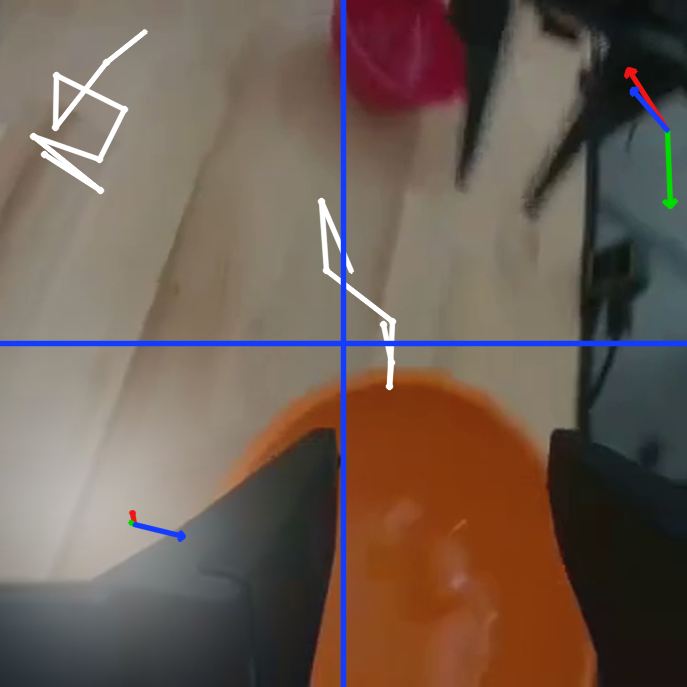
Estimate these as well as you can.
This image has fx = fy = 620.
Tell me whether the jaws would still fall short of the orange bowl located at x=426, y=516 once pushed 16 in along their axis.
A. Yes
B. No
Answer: B
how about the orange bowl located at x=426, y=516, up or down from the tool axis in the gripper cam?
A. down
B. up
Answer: A
